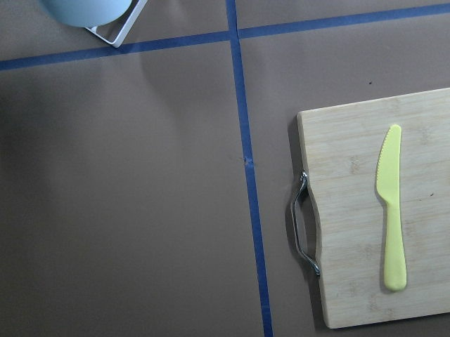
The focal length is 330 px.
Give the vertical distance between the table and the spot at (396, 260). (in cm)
1.7
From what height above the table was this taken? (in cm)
34.6
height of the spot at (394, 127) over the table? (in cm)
1.5
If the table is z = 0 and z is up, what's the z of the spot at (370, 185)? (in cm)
1.5
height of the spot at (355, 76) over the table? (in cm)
0.0
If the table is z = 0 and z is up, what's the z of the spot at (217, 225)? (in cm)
0.0
